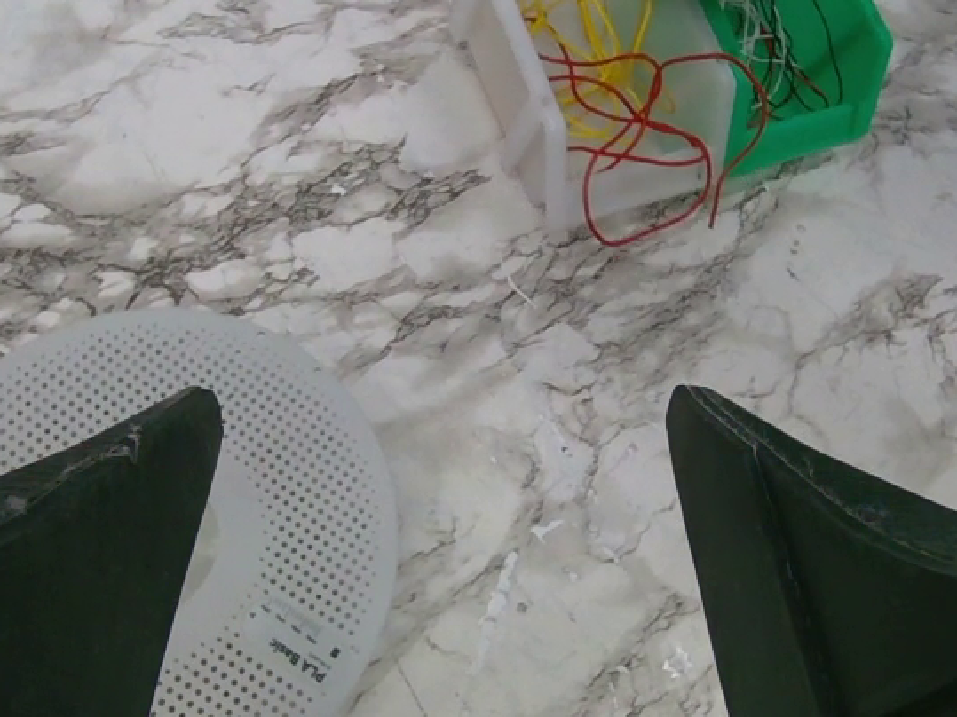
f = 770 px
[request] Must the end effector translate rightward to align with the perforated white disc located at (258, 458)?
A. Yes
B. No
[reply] B
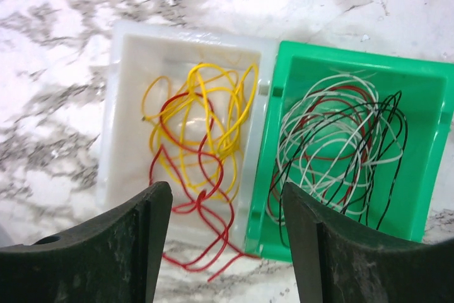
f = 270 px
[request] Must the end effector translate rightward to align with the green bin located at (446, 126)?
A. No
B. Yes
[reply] B
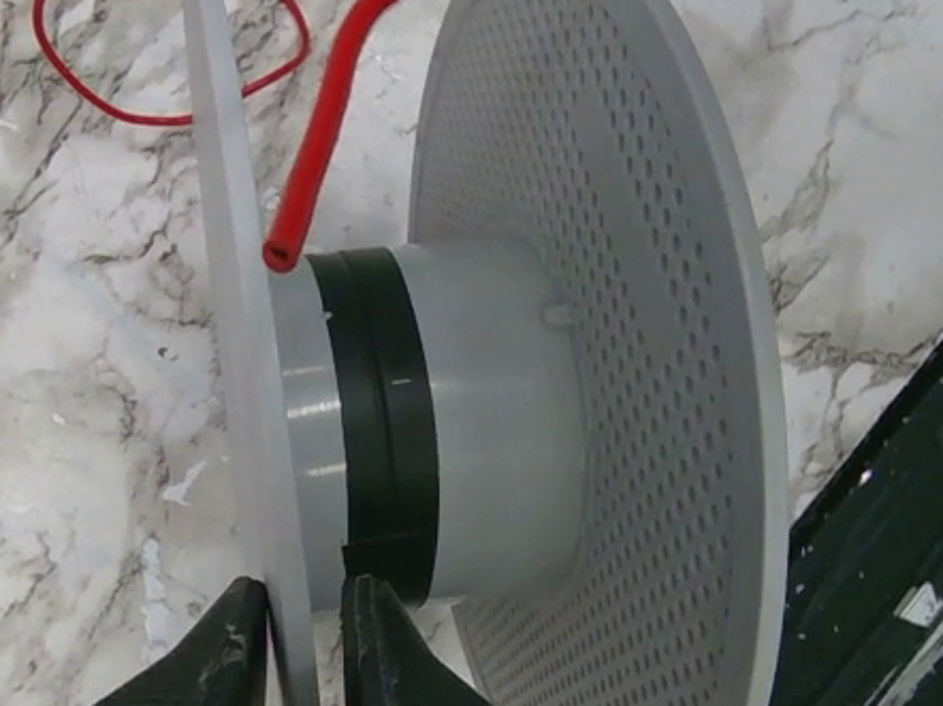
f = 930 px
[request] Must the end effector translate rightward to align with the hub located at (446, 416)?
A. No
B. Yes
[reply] B
